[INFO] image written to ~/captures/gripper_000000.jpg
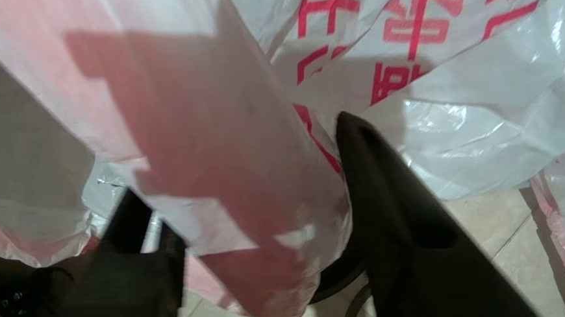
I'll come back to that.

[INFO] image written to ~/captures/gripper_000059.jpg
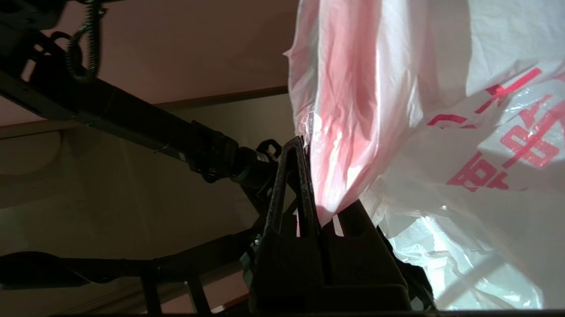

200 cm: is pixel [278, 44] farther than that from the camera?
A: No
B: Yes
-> A
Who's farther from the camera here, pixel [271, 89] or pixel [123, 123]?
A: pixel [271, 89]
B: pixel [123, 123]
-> A
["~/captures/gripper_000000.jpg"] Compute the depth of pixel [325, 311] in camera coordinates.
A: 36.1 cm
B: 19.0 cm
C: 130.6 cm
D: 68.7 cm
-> D
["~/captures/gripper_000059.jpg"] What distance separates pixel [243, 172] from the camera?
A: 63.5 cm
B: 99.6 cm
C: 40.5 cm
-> A
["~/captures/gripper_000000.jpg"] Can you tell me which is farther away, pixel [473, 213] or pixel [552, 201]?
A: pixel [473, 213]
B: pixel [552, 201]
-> A
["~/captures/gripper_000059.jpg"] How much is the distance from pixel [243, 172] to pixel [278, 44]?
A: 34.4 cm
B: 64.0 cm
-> A
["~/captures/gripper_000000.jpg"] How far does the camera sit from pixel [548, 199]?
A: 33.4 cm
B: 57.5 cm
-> B
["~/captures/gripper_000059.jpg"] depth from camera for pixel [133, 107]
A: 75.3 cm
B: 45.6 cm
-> B
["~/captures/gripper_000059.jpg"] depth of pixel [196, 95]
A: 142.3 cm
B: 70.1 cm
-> B
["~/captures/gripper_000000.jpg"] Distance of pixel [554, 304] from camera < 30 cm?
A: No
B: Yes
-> A
